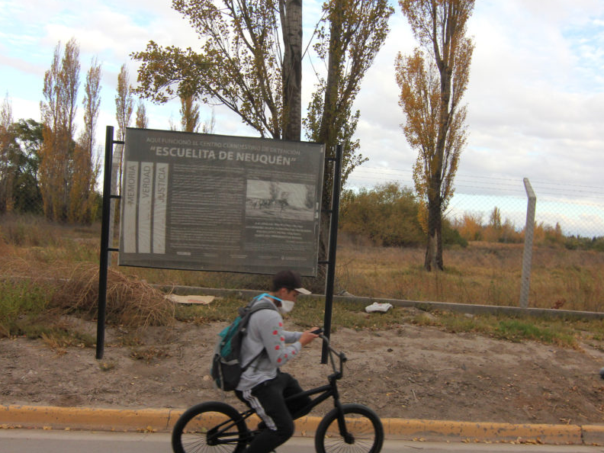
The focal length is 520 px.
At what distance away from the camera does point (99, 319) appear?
5.66m

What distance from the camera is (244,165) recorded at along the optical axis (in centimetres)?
609

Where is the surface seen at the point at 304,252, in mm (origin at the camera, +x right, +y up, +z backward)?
(31, -305, -6238)

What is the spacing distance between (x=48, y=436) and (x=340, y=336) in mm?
3845

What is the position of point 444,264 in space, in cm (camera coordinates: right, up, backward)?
(607, -162, -2247)

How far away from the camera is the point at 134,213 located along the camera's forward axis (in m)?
5.93

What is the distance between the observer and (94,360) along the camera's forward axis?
5.67 meters

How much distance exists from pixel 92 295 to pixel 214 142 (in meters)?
2.85

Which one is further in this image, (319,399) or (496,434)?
(496,434)

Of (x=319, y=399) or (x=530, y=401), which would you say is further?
(x=530, y=401)

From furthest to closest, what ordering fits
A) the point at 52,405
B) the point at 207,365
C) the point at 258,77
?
the point at 258,77, the point at 207,365, the point at 52,405

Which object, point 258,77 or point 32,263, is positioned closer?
point 32,263

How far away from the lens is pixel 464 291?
10.6 m

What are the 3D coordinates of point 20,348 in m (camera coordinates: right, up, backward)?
(-3.10, -1.35, -5.70)

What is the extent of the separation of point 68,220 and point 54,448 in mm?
26844

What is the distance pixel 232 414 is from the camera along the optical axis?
3628mm

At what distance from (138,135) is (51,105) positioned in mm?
30662

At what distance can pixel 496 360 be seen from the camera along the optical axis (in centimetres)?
643

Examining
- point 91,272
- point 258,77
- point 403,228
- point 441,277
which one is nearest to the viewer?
point 91,272

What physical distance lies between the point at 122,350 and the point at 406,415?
3.27 meters

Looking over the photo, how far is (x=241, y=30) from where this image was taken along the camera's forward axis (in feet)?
32.9

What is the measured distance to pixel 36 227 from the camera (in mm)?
15351

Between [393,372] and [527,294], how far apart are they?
4571 millimetres
